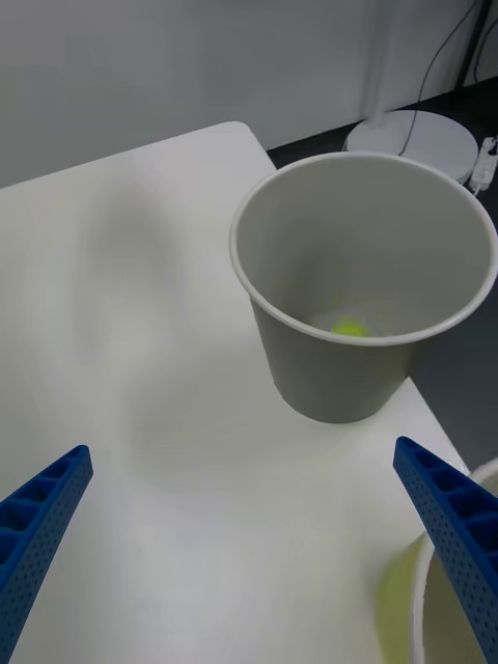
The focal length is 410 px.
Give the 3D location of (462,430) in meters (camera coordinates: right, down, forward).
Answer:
(0.631, 0.275, 1.175)

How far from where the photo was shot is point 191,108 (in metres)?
1.656

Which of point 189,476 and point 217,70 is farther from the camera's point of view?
point 217,70

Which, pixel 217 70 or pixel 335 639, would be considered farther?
pixel 217 70

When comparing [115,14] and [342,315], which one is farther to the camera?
[115,14]

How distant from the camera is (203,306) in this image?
58.8 cm

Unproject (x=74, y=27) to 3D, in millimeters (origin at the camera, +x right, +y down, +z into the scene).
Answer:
(-552, -998, 1305)

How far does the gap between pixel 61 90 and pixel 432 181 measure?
1.535 meters

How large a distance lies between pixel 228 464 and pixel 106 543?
15.3cm

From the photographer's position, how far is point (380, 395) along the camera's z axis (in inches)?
15.43

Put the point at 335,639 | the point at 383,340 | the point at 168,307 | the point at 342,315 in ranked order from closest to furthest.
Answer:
the point at 383,340
the point at 335,639
the point at 342,315
the point at 168,307

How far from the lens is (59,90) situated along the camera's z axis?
142.9cm

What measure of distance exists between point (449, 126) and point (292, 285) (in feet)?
6.256

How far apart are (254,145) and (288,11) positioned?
112.2 cm

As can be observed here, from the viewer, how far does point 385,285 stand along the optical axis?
47.1 cm

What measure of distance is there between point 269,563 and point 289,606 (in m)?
0.041

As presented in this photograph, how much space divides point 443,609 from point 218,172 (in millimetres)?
704

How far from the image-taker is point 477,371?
1.267 m

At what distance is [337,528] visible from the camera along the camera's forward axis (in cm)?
41.9

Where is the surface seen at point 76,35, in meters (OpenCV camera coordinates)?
(-0.553, -0.986, 1.324)

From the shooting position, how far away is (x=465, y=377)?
1.263 meters

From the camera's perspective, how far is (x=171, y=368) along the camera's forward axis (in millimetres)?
540

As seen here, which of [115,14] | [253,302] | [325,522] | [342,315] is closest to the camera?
[253,302]
